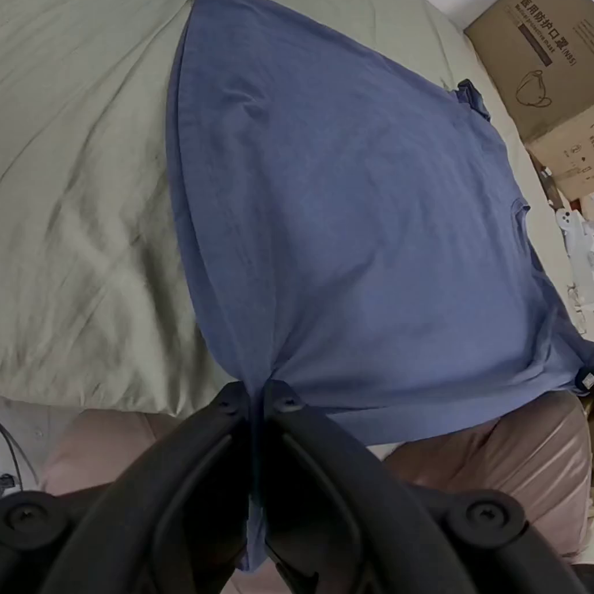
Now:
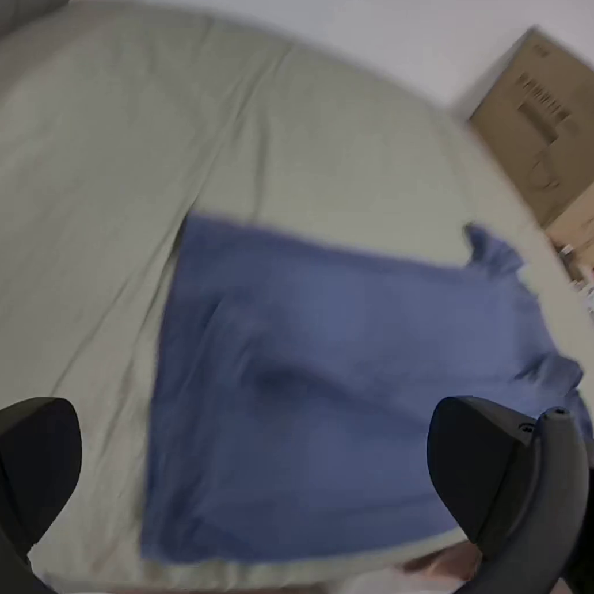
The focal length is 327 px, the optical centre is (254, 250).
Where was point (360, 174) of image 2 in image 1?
[342, 32]
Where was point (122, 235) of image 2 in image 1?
[91, 46]
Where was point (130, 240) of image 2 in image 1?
[99, 51]
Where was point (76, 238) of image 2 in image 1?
[45, 50]
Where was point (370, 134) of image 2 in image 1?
[358, 7]
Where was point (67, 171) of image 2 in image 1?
[42, 0]
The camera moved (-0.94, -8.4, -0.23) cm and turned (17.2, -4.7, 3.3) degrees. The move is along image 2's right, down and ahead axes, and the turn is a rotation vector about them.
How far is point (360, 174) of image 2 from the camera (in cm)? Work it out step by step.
Same point in image 1: (342, 32)
Lens distortion: too large to triangulate
Estimated depth ~ 48.3 cm
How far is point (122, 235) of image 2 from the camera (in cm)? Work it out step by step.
Same point in image 1: (91, 46)
Lens distortion: too large to triangulate
Estimated depth ~ 29.5 cm
